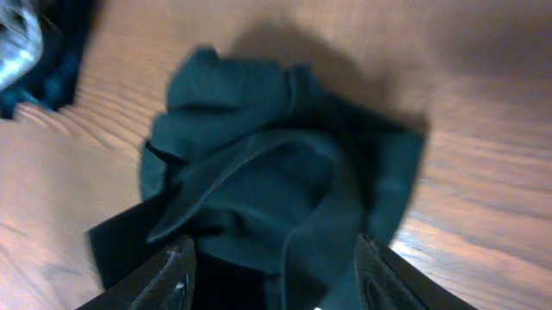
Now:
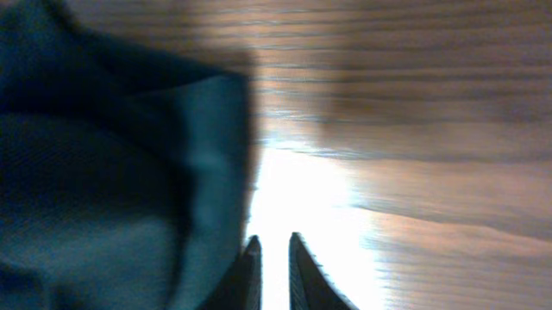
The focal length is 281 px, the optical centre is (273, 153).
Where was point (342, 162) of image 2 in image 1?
[488, 210]
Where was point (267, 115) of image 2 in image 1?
[430, 164]
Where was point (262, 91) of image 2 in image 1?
[432, 147]
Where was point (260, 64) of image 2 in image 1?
[435, 128]
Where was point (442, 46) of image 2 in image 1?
out of view
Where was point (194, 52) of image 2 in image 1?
[386, 110]
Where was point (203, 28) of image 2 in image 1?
[398, 97]
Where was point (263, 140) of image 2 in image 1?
[423, 180]
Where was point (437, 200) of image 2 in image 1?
out of view
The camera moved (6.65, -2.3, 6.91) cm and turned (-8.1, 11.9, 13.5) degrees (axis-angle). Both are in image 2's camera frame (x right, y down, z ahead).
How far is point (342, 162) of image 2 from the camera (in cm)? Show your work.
Match in image 1: (488, 210)
Lens distortion: small
Without the rotation = (488, 210) rotated by (8.1, -11.9, -13.5) degrees = (408, 127)
Disparity in x = 408 - 342 = 66 px
Pixels from centre = 408 - 273 = 135 px
Depth = (focal length · move right - pixels from centre · move ahead) / disparity = (281 · 6.65 - 135 · 6.91) / 66 = (1868.65 - 932.85) / 66 = 935.8 / 66 = 14.2 cm
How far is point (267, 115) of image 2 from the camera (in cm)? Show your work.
Match in image 1: (430, 164)
Lens distortion: small
Without the rotation = (430, 164) rotated by (8.1, -11.9, -13.5) degrees = (356, 97)
Disparity in x = 356 - 267 = 89 px
Pixels from centre = 356 - 273 = 83 px
Depth = (focal length · move right - pixels from centre · move ahead) / disparity = (281 · 6.65 - 83 · 6.91) / 89 = (1868.65 - 573.53) / 89 = 1295.12 / 89 = 14.6 cm
